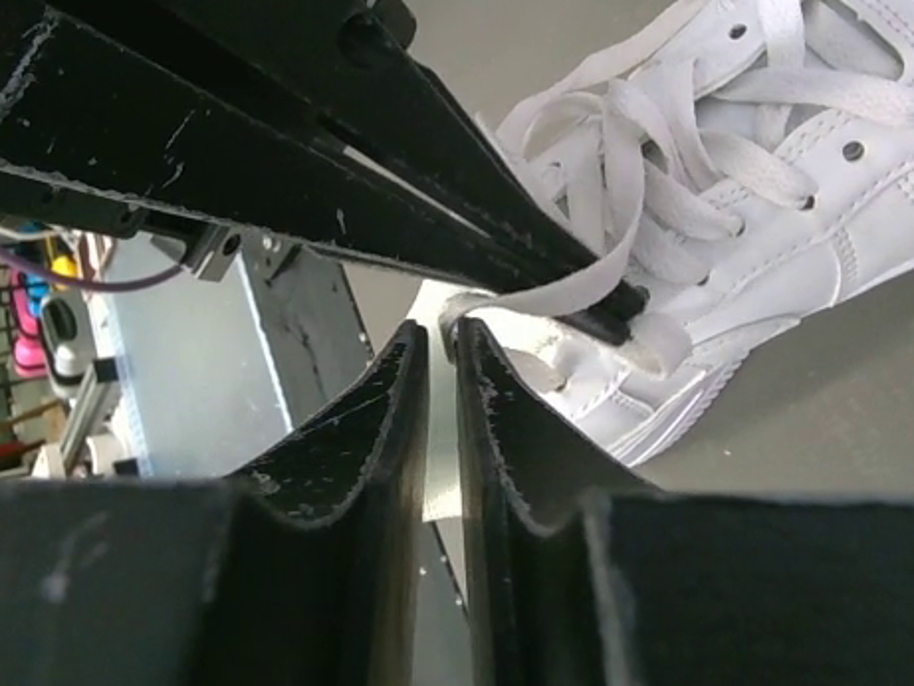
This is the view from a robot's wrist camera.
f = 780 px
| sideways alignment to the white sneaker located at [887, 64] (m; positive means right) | 0.085 |
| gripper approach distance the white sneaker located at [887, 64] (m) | 0.038 |
